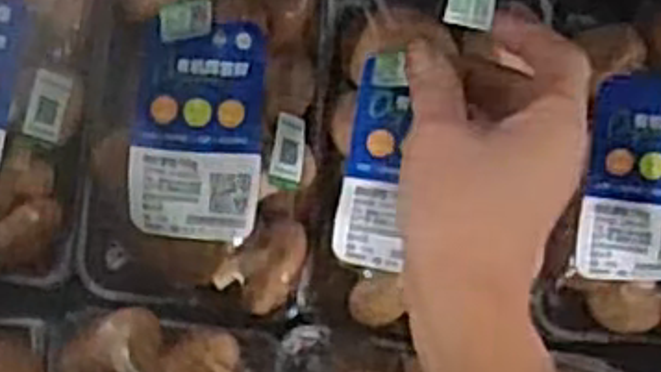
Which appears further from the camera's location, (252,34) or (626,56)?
(626,56)

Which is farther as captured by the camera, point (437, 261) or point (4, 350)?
point (4, 350)

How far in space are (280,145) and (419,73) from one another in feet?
0.252

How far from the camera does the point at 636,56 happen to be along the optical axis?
58.2 cm

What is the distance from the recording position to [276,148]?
54.5cm

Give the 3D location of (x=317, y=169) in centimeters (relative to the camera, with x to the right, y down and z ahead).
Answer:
(-0.7, -0.8, 56.9)

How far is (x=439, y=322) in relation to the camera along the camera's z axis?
0.441 metres

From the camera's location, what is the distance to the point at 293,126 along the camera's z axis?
549 mm

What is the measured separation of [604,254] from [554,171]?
0.441 feet

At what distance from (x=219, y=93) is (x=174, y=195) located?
0.050m

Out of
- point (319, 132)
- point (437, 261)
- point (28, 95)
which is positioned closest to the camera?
point (437, 261)

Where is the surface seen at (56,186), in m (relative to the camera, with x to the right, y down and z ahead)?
(-0.130, 0.000, 0.546)

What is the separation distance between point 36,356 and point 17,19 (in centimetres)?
15.6

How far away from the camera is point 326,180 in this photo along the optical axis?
56.8cm

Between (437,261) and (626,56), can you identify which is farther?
(626,56)

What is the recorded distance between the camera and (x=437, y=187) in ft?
1.511

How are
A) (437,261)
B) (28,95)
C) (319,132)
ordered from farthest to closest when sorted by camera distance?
(319,132) → (28,95) → (437,261)

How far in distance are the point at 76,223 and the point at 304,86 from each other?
0.420 ft

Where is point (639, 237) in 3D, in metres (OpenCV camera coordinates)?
(0.146, 0.025, 0.579)

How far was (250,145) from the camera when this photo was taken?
1.757 ft

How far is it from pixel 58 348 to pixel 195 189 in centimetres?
10.0

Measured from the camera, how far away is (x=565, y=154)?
1.544 ft

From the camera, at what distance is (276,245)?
0.558m
